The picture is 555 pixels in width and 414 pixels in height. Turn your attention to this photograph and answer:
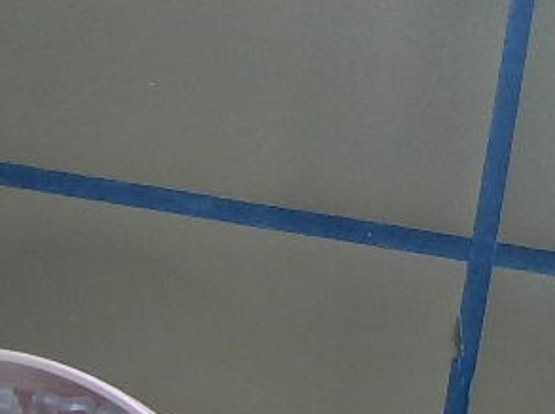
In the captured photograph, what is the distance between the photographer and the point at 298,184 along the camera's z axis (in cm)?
37.6

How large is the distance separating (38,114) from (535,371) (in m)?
0.240

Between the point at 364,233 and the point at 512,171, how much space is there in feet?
0.223

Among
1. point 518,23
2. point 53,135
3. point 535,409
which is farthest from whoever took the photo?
point 53,135

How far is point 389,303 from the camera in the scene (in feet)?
1.188

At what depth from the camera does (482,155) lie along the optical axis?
1.197 ft

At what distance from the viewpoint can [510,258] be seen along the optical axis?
357 millimetres

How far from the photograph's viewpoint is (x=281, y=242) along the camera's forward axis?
37.3cm

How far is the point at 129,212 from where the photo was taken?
385mm

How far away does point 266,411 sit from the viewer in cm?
36.4

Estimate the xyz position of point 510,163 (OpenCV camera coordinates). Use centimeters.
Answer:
(9.8, -1.9, 36.2)

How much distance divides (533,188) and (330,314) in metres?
0.101

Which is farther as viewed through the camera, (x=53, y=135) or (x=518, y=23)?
(x=53, y=135)

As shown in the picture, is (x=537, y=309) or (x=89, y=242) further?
(x=89, y=242)

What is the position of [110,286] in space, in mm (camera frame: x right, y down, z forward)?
(-70, 34, 382)

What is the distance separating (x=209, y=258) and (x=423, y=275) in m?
0.091

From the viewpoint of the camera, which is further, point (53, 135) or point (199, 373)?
point (53, 135)

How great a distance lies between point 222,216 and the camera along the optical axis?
1.243ft

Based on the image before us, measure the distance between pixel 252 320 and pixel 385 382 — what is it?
2.41 inches

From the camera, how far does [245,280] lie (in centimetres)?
37.3

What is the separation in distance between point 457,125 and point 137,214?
0.467 feet

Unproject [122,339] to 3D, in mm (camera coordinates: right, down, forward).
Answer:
(-65, 56, 378)

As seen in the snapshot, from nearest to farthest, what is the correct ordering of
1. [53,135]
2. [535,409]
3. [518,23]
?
[535,409] → [518,23] → [53,135]
